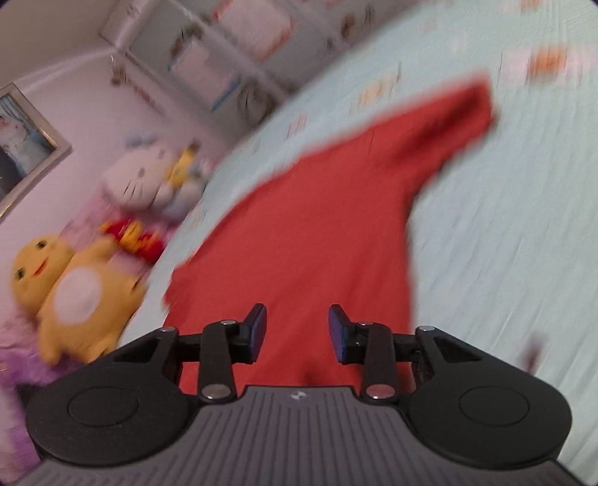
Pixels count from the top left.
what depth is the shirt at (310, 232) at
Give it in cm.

I'd estimate 29.1 centimetres.

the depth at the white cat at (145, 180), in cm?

Looks like 125.6 centimetres.

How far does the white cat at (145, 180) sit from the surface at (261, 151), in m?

Around 0.801 metres.

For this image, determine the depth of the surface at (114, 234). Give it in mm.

Around 1130 millimetres.

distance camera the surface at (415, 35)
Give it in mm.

It's roughly 519 millimetres from the lens.

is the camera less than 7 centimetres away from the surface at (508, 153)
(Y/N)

N

